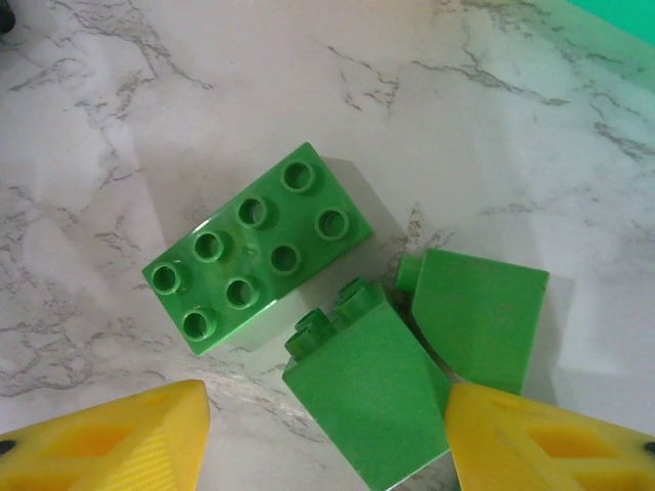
To crop this photo so the square green plastic brick at (476, 306) stays in but the green lego at (294, 220) is cut off, which side should I trim from, left or right?
Left
Would the square green plastic brick at (476, 306) appear on the left or right if this photo were shown mirrored?
Left
